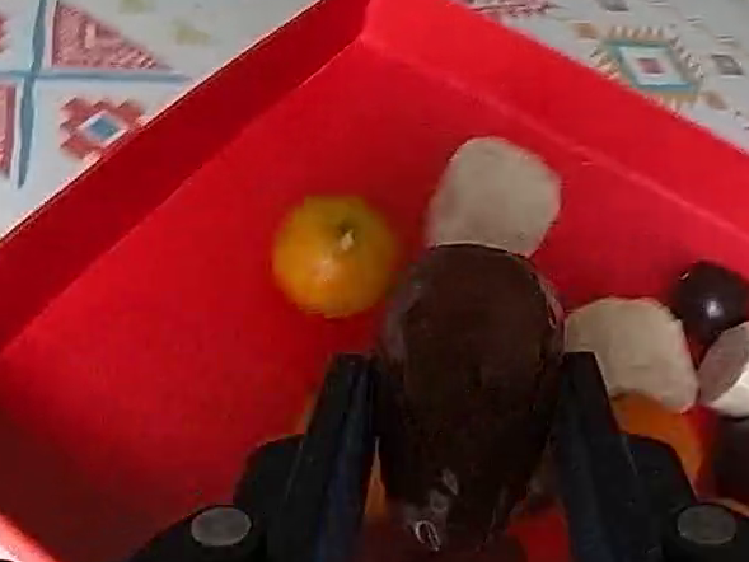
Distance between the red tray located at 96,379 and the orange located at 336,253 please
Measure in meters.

roughly 0.070 m

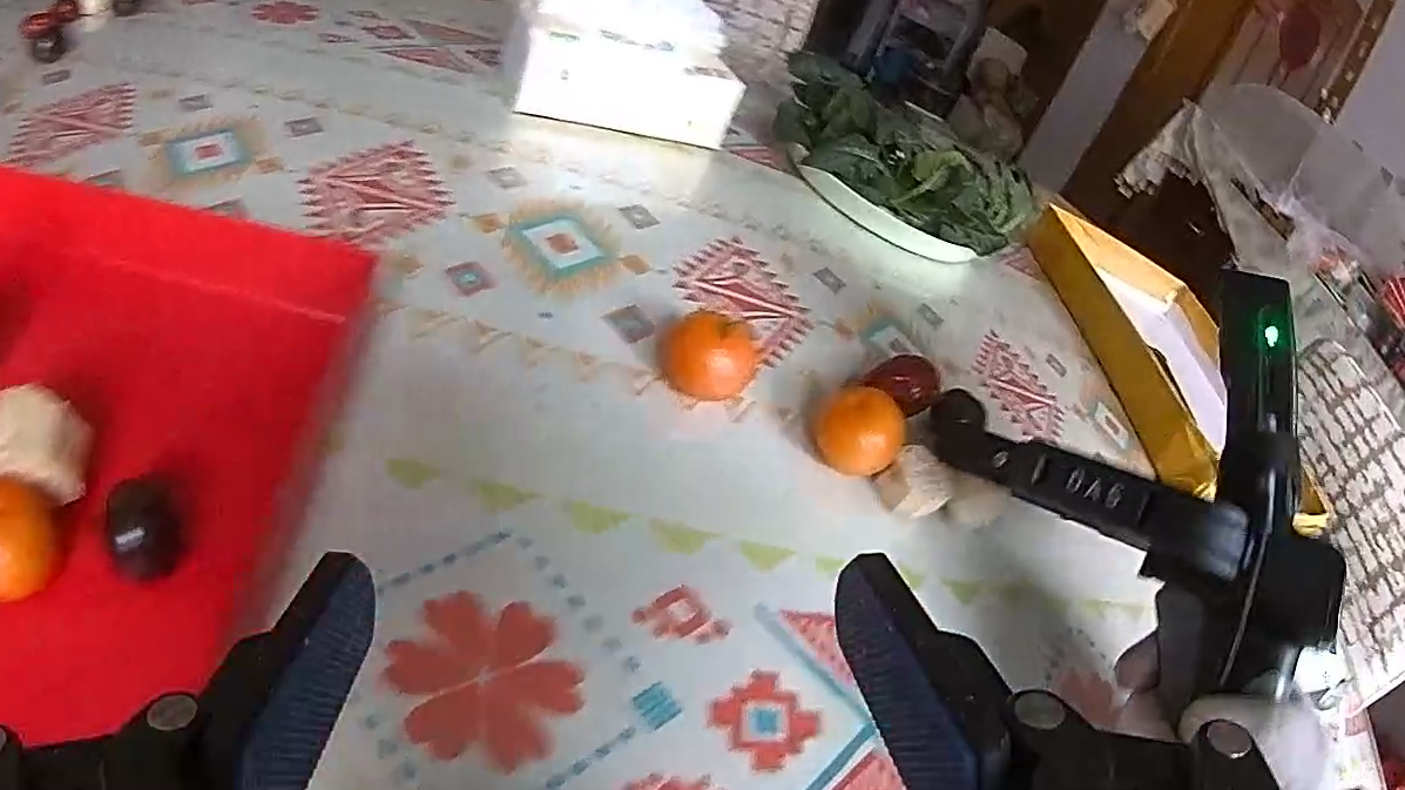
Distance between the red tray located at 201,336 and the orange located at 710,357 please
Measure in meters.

roughly 0.188 m

